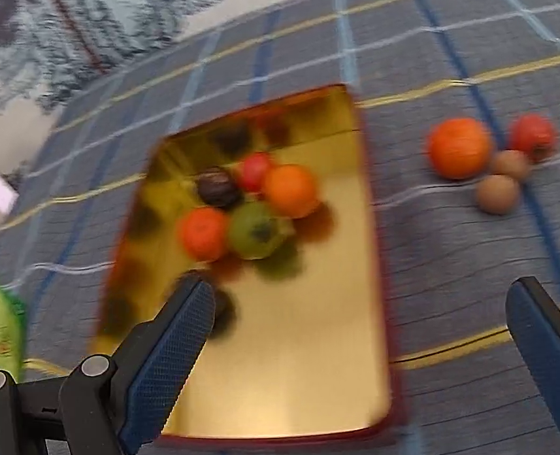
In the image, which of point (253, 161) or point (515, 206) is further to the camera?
point (253, 161)

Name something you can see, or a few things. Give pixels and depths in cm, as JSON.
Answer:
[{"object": "red fruit", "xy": [532, 134], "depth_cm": 21.0}]

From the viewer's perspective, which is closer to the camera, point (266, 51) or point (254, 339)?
point (254, 339)

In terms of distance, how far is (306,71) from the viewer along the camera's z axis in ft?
1.329

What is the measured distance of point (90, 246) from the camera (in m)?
0.375

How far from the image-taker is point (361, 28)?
1.379 feet

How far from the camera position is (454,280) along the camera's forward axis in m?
0.207

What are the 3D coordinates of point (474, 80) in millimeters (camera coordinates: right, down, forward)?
(163, -124, 296)

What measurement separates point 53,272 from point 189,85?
0.293m

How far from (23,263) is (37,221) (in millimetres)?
68

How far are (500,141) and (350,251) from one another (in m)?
0.133

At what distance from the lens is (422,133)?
285mm

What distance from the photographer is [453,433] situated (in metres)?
0.163

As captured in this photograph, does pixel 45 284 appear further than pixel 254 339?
Yes

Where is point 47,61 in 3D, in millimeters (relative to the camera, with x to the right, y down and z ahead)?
(-537, -333, 733)

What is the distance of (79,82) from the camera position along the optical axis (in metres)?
0.787

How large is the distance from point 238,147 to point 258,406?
20.9cm

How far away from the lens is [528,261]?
18.9 centimetres
